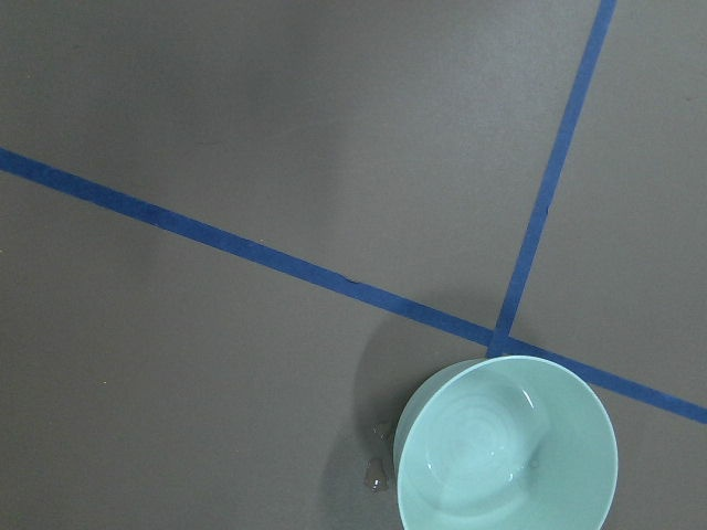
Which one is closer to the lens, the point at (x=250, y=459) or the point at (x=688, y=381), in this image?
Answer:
The point at (x=250, y=459).
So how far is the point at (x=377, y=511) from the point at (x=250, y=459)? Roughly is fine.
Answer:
0.08 m.
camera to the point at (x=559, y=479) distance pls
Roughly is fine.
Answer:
0.29 m.
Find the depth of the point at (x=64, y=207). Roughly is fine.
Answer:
0.25 m.
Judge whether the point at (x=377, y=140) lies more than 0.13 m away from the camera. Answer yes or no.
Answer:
Yes.
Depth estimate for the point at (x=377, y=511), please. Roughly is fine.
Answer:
0.29 m.
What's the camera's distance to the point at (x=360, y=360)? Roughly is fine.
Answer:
0.28 m.
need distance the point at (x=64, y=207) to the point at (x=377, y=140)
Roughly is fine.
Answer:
0.16 m.
